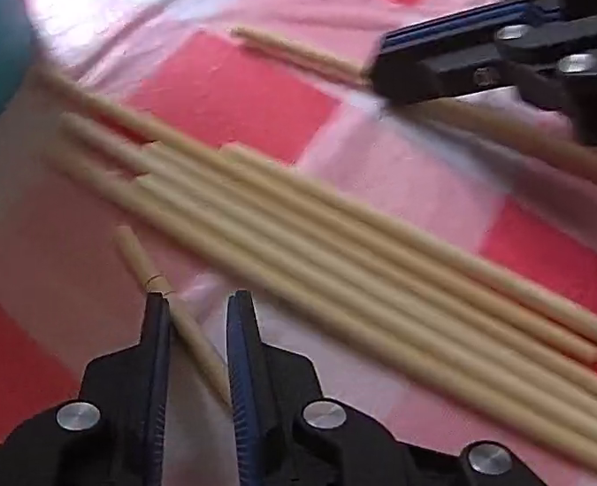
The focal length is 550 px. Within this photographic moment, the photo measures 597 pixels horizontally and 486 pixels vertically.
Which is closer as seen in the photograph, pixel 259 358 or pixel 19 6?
pixel 259 358

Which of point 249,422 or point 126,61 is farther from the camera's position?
point 126,61

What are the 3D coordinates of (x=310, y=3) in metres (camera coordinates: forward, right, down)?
(0.184, 0.007, -0.085)

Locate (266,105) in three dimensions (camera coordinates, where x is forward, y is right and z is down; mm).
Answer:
(163, -9, -42)

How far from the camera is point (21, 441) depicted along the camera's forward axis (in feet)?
0.227

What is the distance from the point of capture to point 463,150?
16.2cm

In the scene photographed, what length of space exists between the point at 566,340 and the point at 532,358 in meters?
0.011

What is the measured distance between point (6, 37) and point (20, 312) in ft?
0.276

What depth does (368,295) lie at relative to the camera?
139 millimetres

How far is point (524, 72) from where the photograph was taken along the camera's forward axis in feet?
0.400

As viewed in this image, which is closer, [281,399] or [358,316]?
[281,399]

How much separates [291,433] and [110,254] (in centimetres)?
7.7

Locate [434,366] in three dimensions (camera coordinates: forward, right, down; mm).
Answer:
(131, 34, 31)

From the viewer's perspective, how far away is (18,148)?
14.8 cm

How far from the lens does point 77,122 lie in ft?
0.501

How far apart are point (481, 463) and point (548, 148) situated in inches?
4.65

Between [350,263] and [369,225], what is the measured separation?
12 mm

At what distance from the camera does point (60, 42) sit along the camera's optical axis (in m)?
0.167

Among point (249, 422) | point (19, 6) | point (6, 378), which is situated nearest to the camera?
point (249, 422)

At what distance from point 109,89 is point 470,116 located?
11.5 cm

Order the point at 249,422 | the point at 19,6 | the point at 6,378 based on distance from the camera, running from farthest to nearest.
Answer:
the point at 19,6 > the point at 6,378 > the point at 249,422

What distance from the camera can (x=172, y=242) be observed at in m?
0.141

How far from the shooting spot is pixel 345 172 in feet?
0.509
